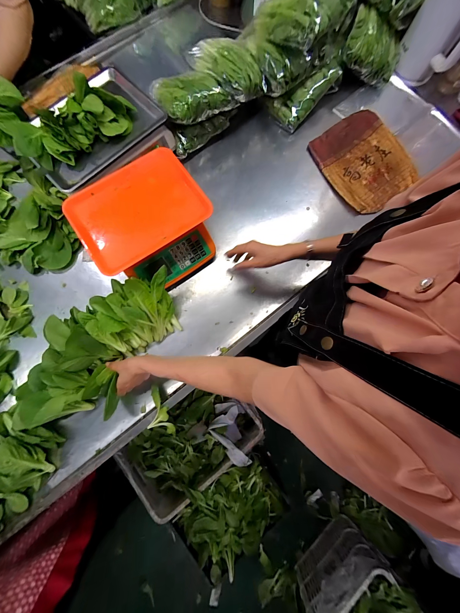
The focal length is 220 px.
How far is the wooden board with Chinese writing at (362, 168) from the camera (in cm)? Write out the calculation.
Edge pixels: (333, 125), (391, 198)
Actual span ≈ 28.4 cm
Span in the image = √((391 - 333)² + (198 - 125)²) = 93 px
Depth = focal length × actual span / span in the image = 220 × 28.4 / 93 = 67.2 cm
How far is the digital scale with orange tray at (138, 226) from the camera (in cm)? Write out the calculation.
Edge pixels: (91, 259), (202, 190)
Actual span ≈ 34.5 cm
Span in the image = √((202 - 91)² + (259 - 190)²) = 131 px
Depth = focal length × actual span / span in the image = 220 × 34.5 / 131 = 57.9 cm
